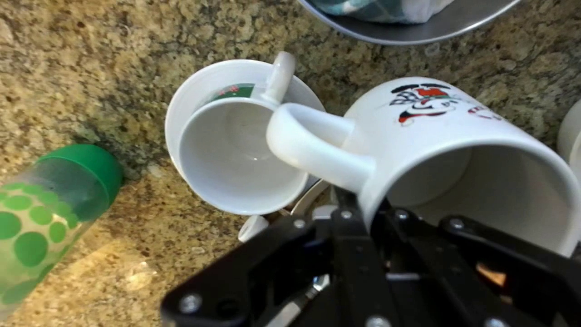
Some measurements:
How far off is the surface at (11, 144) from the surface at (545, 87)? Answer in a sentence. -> The direct distance between the surface at (545, 87) and the surface at (11, 144) works out to 59.8 centimeters.
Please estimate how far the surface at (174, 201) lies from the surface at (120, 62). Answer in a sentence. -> The segment joining the surface at (174, 201) and the surface at (120, 62) has a length of 17.5 centimeters.
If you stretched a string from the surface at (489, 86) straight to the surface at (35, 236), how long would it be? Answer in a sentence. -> The 3D distance between the surface at (489, 86) and the surface at (35, 236) comes to 43.8 centimeters.
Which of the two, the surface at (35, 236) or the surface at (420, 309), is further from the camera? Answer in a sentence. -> From the camera's viewpoint, the farther of the surface at (35, 236) and the surface at (420, 309) is the surface at (35, 236).
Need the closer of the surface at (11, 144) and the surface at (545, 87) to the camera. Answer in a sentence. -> The nearer to the camera, of the surface at (11, 144) and the surface at (545, 87), is the surface at (545, 87).
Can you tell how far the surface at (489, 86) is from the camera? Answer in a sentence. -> The distance between the lens and the surface at (489, 86) is 33.9 centimeters.
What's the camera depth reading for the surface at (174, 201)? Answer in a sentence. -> The z-distance from the camera to the surface at (174, 201) is 42.6 centimeters.
